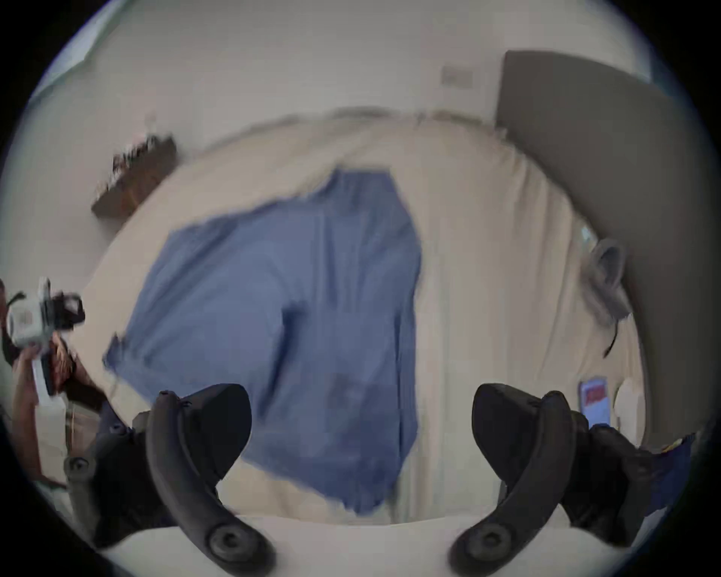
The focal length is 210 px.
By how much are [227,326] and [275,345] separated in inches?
3.91

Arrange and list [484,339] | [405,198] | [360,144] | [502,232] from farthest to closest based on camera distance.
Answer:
[360,144]
[405,198]
[502,232]
[484,339]

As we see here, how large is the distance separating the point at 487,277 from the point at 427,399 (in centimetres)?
20.9

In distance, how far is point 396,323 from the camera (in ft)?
0.897

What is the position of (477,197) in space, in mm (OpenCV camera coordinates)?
(269, -211, 416)

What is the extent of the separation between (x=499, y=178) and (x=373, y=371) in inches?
23.58

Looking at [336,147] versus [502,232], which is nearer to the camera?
[502,232]

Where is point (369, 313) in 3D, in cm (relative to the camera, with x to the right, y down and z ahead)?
(1.2, 3.3, 28.4)

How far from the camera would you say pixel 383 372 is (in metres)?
0.242

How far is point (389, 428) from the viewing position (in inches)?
8.08

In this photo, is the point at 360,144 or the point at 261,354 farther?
the point at 360,144

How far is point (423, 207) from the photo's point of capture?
402mm

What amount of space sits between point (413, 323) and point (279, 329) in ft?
0.605

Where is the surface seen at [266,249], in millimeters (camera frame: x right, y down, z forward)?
(-177, -76, 376)

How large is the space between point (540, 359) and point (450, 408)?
0.157m

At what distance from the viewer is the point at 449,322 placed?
0.270 meters

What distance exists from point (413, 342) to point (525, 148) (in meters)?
0.979

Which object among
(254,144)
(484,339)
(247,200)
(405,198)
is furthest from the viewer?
(254,144)

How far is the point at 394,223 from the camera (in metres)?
0.376

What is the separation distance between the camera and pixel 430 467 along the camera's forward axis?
175 millimetres

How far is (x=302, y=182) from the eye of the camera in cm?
50.0

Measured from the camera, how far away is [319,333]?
27.7 centimetres

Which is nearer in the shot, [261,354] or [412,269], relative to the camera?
[261,354]
